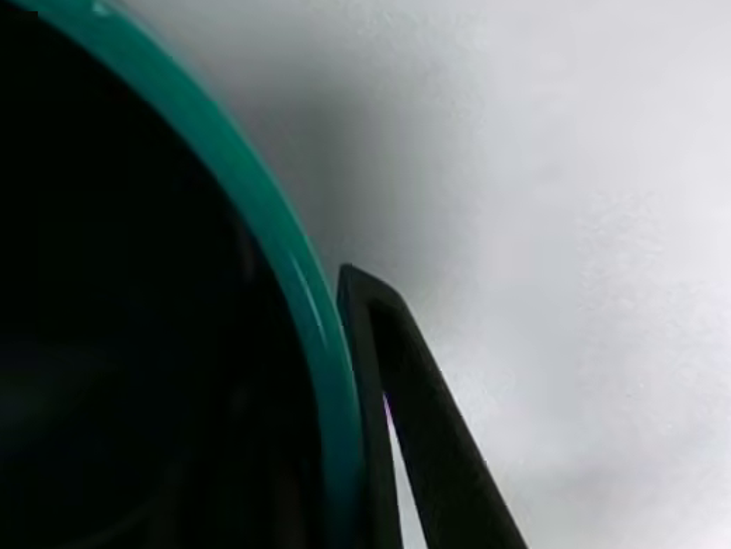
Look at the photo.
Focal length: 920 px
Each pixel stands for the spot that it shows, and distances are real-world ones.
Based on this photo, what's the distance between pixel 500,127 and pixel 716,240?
Around 0.048m.

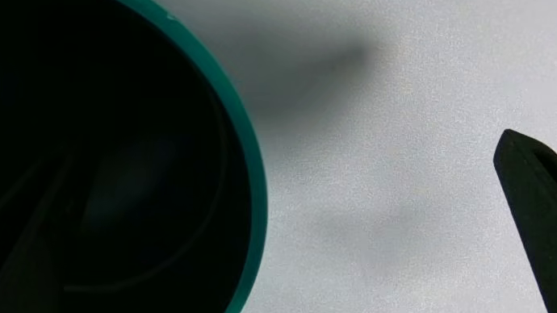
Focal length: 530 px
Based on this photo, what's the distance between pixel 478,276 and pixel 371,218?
Around 0.055m.

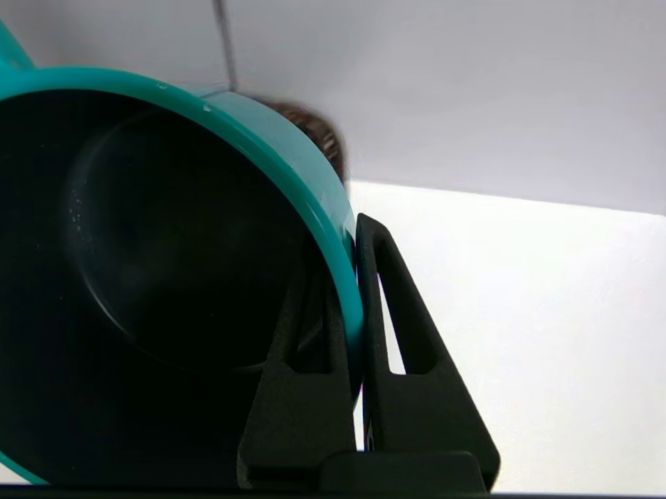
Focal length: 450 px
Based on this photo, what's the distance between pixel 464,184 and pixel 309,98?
Around 0.166m.

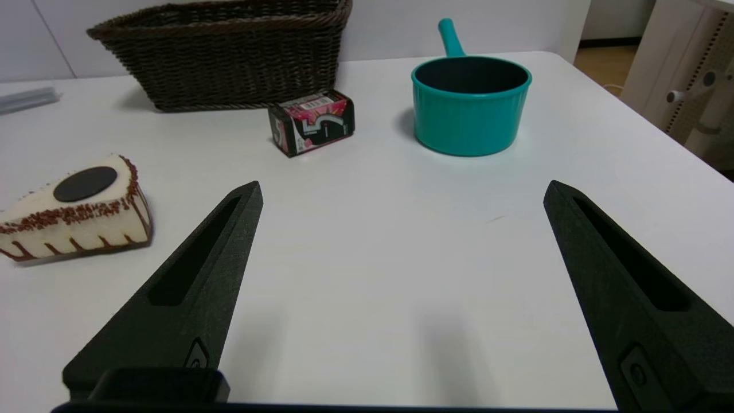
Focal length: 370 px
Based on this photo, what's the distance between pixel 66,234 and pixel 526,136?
Around 0.409m.

